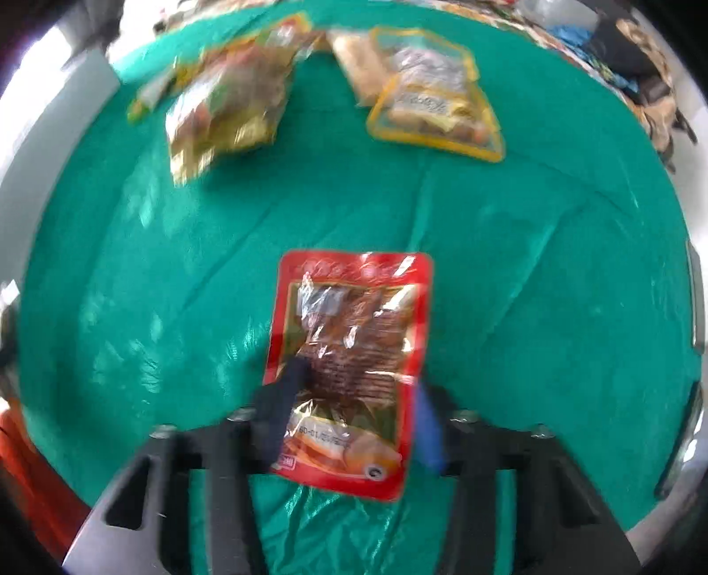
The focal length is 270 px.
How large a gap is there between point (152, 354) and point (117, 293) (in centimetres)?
8.2

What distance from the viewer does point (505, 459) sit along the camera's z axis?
58 millimetres

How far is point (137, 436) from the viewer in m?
0.162

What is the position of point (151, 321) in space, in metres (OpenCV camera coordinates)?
(-0.167, 0.024, 0.185)

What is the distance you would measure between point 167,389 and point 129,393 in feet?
0.178

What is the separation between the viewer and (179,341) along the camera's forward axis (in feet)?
0.591

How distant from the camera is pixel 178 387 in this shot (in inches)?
6.78

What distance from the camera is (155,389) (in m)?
0.172

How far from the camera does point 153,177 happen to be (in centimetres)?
22.0

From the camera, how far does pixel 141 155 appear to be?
0.765 ft

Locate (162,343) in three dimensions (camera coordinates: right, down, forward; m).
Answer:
(-0.153, 0.040, 0.181)

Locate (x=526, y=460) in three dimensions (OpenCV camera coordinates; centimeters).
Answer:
(5.0, 4.8, 5.5)

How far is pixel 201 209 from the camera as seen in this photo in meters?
0.202

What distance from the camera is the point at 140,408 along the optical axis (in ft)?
0.555
